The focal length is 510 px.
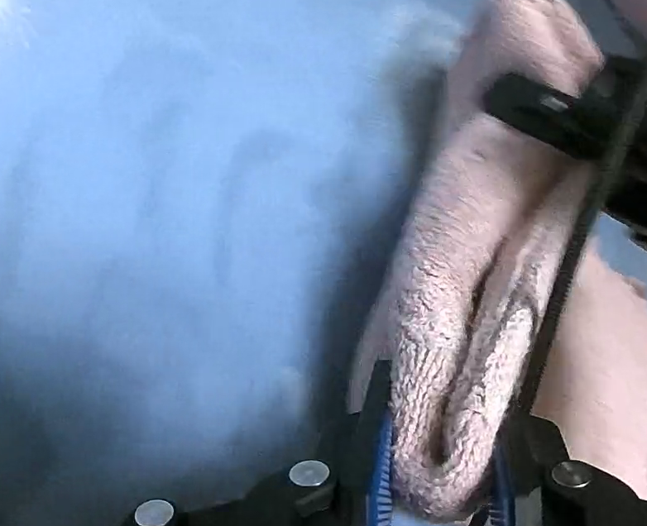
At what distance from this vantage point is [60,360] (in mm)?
131

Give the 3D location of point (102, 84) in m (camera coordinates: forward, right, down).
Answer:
(0.157, -0.078, -0.058)

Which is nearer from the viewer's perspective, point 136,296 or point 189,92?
point 136,296

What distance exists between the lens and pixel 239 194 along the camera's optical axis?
192mm

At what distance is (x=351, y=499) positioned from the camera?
0.247 feet

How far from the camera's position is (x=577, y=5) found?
2.047ft

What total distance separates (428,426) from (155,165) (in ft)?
0.401

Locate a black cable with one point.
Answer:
[567,267]

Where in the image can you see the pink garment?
(481, 270)

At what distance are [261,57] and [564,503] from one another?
8.07 inches

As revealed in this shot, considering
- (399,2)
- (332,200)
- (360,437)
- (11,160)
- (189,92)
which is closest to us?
(360,437)

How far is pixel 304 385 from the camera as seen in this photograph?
19.4 cm

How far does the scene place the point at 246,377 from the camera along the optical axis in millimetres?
177

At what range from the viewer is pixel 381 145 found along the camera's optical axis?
0.257 metres

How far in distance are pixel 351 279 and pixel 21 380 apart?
0.470 ft

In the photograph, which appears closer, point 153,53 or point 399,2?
point 153,53

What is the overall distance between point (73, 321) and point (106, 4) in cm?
11.2

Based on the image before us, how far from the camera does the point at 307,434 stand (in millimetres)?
189

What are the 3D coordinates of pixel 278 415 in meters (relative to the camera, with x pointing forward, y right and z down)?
(0.182, -0.018, 0.055)
